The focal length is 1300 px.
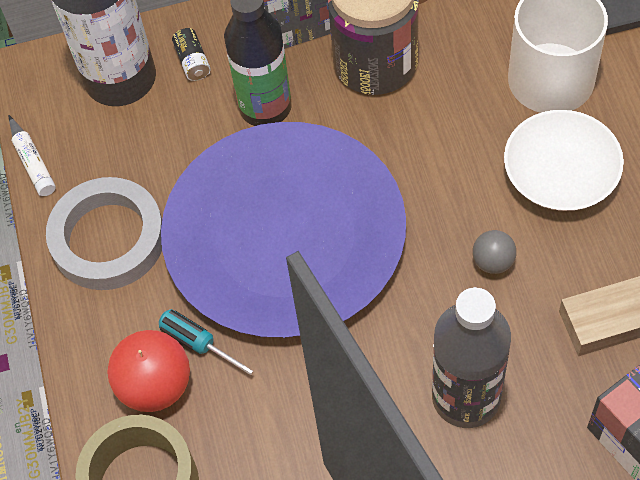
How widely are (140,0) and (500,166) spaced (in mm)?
703

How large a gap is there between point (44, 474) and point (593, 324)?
1014mm

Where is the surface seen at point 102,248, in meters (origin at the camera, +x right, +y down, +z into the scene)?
(-0.210, 0.008, 1.249)

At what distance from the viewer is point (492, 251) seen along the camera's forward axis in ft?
3.867

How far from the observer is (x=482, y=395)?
1.075 metres

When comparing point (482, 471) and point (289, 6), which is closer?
point (482, 471)

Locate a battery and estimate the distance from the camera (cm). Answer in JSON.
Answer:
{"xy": [191, 54], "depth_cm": 132.1}

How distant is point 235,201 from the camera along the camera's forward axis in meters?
1.260

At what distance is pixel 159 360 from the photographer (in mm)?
1119

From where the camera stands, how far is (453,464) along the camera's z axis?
112.6 cm

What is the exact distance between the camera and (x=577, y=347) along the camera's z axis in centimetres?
115.9

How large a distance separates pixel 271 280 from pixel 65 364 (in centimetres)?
20.5

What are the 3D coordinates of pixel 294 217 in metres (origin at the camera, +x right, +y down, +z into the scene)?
(-0.025, -0.022, 1.248)

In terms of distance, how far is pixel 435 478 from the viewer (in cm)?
64.5

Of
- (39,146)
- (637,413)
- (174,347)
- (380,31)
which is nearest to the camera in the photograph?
(637,413)

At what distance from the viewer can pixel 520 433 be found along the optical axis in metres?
1.135

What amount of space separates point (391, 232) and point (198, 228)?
18.5 centimetres

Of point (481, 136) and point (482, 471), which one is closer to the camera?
point (482, 471)
